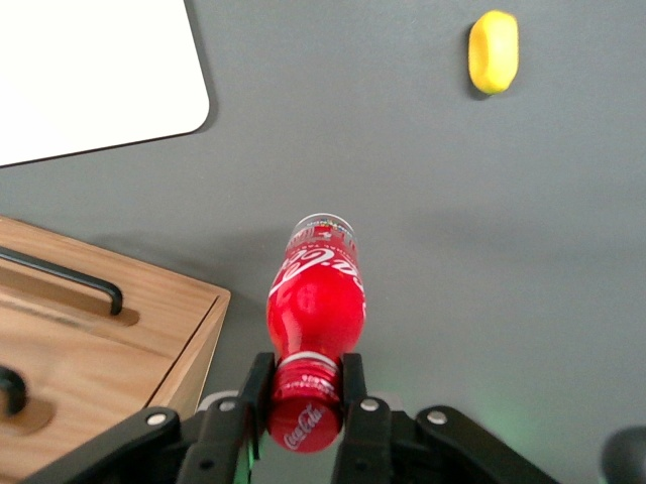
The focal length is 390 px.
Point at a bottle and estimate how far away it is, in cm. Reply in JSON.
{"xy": [317, 296], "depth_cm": 18.5}
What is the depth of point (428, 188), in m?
0.503
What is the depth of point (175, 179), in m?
0.502
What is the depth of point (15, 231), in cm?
50.1
